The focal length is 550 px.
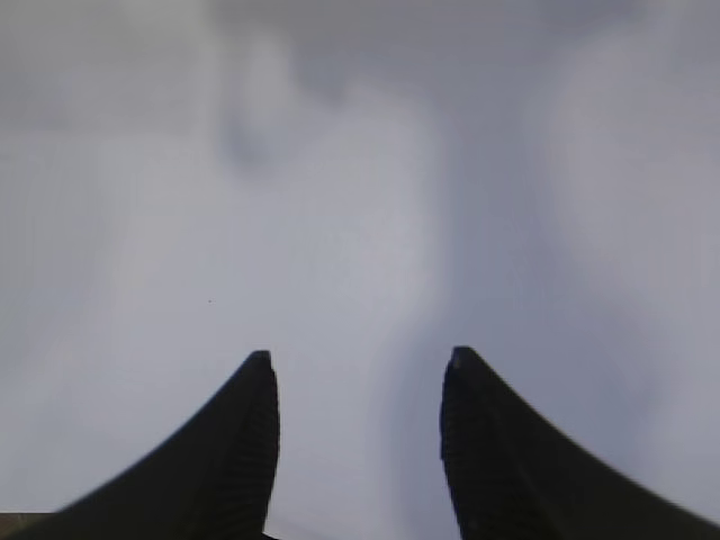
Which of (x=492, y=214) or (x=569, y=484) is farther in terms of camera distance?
(x=492, y=214)

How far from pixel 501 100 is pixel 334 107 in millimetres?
72

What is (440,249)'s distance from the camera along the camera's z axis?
0.260m

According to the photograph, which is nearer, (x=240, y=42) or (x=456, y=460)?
(x=456, y=460)

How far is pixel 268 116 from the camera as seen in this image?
0.246 meters

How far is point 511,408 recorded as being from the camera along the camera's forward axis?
91 mm

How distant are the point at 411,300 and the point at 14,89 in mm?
207

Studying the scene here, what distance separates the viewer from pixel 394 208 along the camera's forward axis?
0.255m

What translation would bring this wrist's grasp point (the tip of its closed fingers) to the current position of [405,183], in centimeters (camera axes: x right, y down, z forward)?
(2.1, -5.5, 13.0)

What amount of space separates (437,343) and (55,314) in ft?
0.646

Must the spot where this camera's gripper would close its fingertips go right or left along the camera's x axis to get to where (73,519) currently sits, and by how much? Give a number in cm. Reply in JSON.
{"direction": "left", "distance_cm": 3.1}

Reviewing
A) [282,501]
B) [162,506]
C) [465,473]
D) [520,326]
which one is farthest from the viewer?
[282,501]

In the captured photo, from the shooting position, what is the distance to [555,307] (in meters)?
0.265

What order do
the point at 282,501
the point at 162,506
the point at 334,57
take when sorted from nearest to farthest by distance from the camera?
the point at 162,506
the point at 334,57
the point at 282,501

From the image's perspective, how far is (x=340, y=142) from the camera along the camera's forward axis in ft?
0.811

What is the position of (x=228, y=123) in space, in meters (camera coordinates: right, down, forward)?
(-0.060, -0.057, 0.248)

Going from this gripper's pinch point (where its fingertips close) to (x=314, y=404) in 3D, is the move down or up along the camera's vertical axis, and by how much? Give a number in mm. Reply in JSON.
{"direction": "down", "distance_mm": 57}

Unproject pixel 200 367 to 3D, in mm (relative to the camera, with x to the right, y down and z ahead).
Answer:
(-85, 62, 292)

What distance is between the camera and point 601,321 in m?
0.265

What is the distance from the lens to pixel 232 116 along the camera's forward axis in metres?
0.247

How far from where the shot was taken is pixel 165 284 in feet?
0.910

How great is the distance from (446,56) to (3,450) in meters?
0.324

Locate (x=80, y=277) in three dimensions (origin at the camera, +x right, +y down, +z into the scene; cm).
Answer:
(-14.2, 1.4, 28.0)

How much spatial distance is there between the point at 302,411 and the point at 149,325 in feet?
0.300

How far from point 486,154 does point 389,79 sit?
5.4cm

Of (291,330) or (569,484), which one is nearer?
(569,484)

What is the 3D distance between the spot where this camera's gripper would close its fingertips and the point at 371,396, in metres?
0.176
